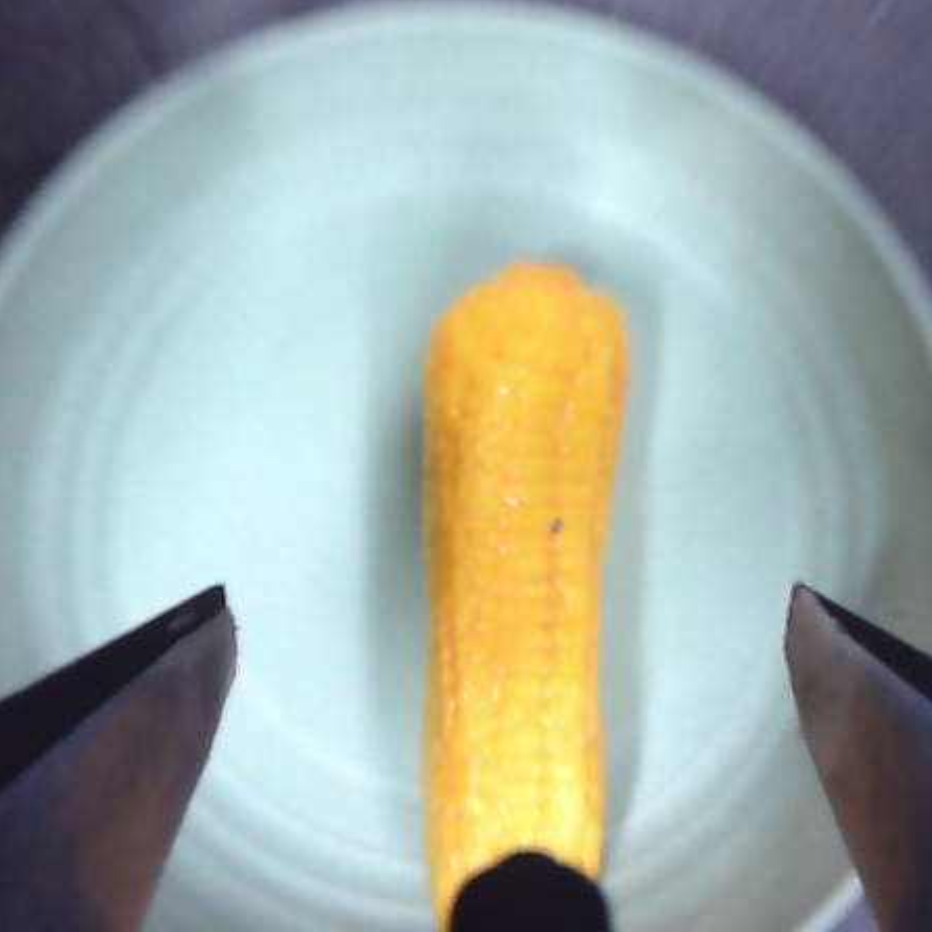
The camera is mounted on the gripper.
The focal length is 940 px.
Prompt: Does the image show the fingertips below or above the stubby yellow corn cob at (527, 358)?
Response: The fingertips appear below the stubby yellow corn cob at (527, 358) in the image.

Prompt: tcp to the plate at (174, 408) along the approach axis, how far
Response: 8cm from the fingertips.

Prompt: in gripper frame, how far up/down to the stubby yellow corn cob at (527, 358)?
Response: The gripper should go 2cm up.

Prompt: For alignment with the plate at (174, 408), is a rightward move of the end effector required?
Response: No

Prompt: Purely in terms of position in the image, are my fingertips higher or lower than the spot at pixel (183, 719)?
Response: The fingertips are higher in the image.

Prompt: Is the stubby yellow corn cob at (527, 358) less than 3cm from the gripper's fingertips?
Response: No

